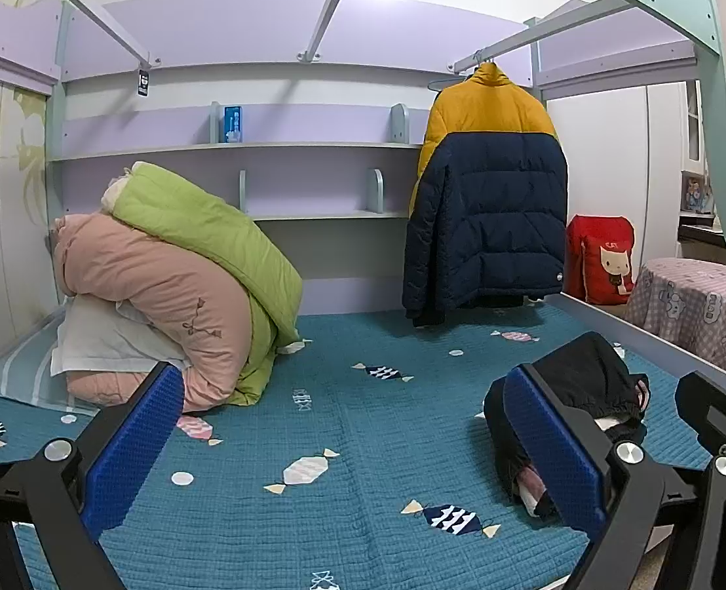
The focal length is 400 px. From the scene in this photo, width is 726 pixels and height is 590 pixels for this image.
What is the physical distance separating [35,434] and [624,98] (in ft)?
9.04

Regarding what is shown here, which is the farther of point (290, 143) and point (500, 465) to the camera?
point (290, 143)

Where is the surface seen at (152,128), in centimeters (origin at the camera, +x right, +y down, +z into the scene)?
(-74.0, -57.0, 118.7)

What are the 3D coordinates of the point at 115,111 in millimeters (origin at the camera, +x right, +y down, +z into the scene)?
(-887, -640, 1134)

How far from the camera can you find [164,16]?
1.05 meters

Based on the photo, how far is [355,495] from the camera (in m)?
0.67

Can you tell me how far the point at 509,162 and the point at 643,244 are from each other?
4.588 feet

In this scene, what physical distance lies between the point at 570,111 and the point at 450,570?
1880 mm

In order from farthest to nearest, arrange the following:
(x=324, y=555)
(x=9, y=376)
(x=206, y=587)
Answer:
(x=9, y=376) → (x=324, y=555) → (x=206, y=587)

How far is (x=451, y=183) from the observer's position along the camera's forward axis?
1119mm

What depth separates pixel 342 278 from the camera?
151.0cm

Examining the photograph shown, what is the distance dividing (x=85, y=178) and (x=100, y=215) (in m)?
0.57

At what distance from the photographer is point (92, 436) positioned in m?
0.08

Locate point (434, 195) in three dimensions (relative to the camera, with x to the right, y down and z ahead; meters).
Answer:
(0.208, -0.285, 1.133)

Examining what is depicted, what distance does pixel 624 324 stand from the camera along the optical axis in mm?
1170

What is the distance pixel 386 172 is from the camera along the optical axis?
4.579 feet

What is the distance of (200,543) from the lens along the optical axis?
52.6 centimetres

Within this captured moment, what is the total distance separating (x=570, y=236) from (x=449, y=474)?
1.42 m

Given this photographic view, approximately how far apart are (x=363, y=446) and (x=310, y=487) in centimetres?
16.2

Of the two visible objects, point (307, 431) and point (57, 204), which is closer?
point (307, 431)

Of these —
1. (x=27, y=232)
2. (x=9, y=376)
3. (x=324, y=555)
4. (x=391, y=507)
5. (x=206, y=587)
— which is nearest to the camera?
(x=206, y=587)

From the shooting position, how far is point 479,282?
1.29 metres

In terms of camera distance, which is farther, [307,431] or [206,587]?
[307,431]
